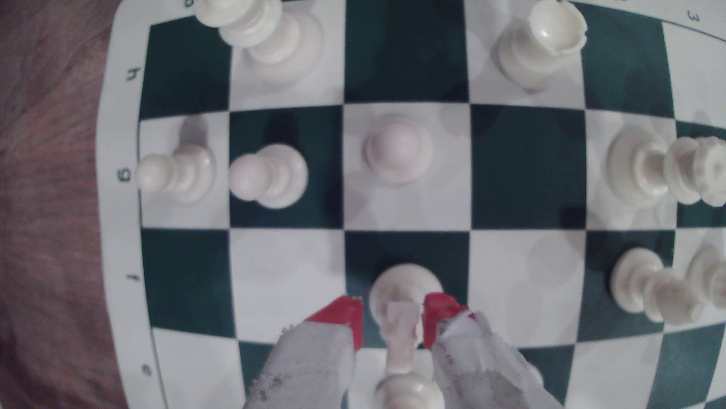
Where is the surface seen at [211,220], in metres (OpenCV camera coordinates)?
(-0.055, 0.002, 0.142)

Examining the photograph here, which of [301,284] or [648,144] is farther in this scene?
[301,284]

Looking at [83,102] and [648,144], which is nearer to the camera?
[648,144]

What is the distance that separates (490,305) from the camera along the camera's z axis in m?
0.14

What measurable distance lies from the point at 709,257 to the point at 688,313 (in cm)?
5.0

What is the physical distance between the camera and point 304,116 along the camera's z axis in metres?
0.14

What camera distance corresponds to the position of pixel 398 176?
131 mm

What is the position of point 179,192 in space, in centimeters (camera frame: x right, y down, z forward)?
(-6.3, -0.7, 13.4)

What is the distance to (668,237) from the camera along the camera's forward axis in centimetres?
12.9

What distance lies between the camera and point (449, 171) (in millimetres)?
134

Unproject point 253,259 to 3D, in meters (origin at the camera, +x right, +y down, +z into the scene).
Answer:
(-0.040, 0.014, 0.142)

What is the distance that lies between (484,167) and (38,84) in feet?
0.64

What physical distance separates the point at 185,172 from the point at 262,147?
0.083ft

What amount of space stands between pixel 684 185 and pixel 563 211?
0.151ft

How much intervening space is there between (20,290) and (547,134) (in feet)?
0.78

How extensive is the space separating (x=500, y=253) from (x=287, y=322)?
0.07 m

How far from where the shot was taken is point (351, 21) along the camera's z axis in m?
0.13

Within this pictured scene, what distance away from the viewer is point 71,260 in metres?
0.15

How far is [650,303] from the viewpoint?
0.11 metres

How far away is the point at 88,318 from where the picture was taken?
0.497ft
